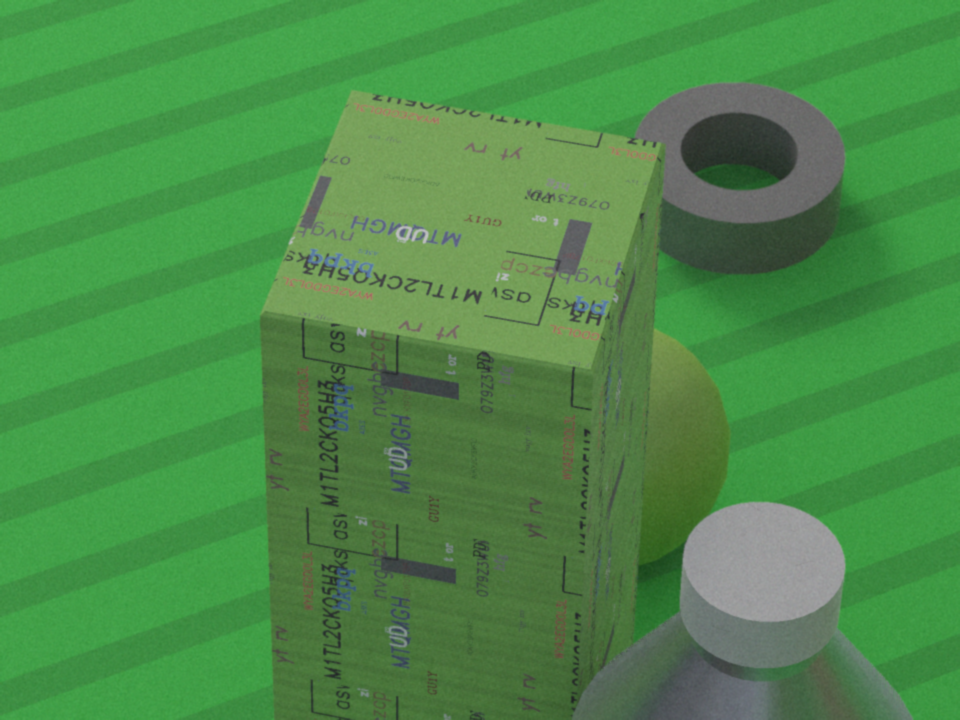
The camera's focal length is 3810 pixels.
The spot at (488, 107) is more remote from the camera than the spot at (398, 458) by 33.1 centimeters.
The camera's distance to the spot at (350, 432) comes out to 74.3 centimeters.
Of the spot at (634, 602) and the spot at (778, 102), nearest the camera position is the spot at (634, 602).
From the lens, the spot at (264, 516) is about 96.3 centimeters away.
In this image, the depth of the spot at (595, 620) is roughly 79.0 centimeters.
